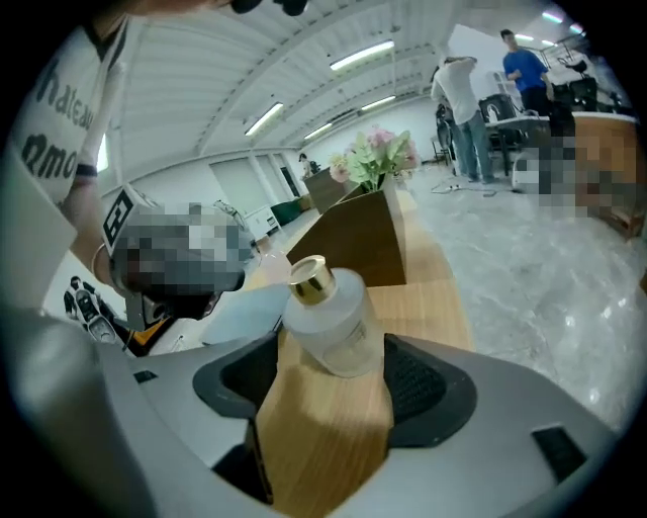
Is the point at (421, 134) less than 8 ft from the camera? No.
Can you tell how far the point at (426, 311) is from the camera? 0.4 ft.
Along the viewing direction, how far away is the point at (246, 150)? 12.1 ft.
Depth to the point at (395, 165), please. 0.8 ft.
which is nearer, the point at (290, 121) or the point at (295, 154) The point at (290, 121).
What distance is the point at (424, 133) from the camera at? 12.0 ft.
